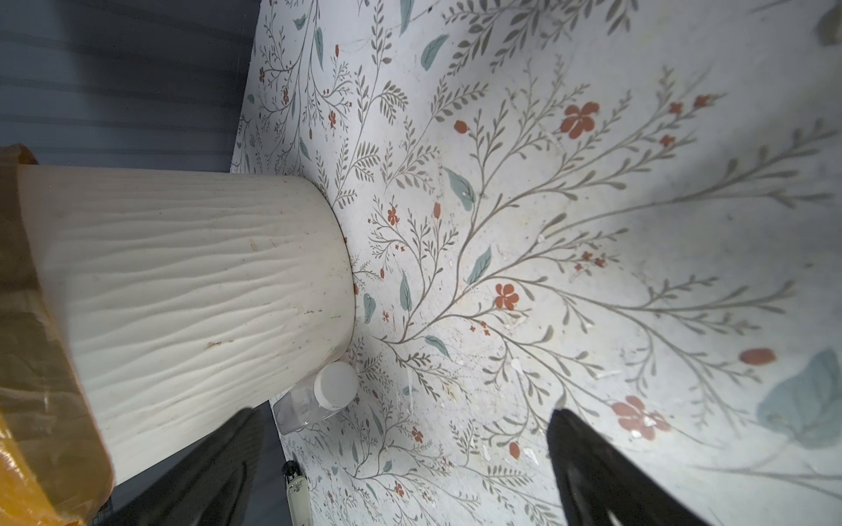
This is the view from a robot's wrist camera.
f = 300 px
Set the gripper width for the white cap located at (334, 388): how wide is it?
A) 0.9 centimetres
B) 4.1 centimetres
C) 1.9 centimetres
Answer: B)
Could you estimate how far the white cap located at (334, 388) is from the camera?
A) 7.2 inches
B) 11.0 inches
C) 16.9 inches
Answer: B)
